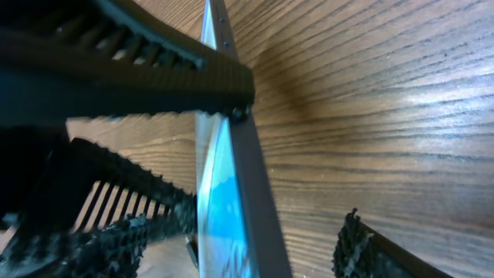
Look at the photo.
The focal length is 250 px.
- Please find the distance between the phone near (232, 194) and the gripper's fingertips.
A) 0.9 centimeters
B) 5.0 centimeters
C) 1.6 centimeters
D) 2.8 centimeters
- D
